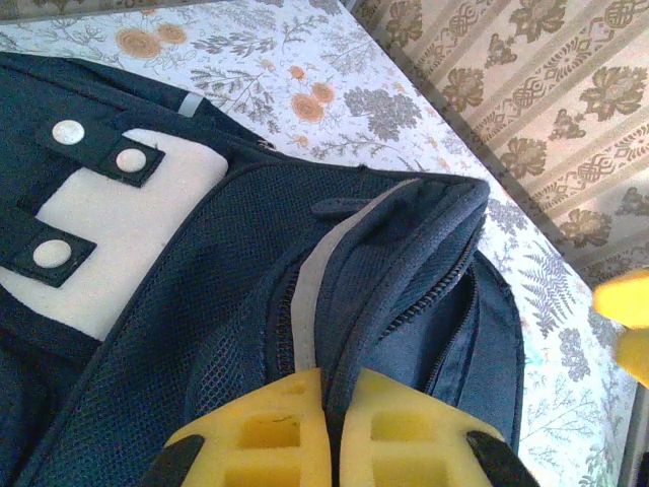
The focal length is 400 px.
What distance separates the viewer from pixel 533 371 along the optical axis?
1.421 ft

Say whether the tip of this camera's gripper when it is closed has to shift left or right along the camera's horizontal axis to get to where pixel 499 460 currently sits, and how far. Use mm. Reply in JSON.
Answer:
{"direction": "right", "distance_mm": 23}

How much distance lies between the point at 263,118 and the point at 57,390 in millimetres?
328

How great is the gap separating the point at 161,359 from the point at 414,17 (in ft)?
2.078

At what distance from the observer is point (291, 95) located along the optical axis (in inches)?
17.79

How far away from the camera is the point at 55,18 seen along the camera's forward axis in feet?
1.174

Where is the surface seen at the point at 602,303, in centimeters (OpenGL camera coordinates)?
(17.0, -3.7, -24.2)

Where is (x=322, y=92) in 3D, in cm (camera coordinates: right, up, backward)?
(-0.6, 18.4, -48.0)

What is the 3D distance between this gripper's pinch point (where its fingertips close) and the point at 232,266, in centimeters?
9.7

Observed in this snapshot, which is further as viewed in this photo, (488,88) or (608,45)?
(488,88)

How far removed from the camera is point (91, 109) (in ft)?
0.705

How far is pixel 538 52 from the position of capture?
522 mm

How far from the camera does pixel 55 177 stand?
0.185 metres

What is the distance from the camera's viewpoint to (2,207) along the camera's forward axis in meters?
0.168

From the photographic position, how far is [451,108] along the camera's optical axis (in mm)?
634

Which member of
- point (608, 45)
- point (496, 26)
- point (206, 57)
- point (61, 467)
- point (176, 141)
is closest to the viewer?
point (61, 467)

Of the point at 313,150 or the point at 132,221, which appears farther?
the point at 313,150

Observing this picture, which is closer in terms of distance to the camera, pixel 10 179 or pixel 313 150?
pixel 10 179

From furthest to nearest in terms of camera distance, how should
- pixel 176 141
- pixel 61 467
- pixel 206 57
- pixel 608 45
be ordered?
pixel 608 45
pixel 206 57
pixel 176 141
pixel 61 467

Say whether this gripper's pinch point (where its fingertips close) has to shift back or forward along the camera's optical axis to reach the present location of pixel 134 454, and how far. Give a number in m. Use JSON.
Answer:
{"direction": "forward", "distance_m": 0.037}

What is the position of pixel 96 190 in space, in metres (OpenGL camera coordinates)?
(-0.111, 0.026, -0.188)

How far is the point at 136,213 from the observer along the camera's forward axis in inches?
7.46

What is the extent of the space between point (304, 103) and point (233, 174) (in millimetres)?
281

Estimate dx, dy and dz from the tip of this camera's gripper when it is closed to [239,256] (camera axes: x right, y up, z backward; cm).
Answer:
(-4.2, 2.9, -8.5)

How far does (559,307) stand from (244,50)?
501 mm

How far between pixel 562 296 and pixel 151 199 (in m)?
0.521

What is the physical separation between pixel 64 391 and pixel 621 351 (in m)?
0.225
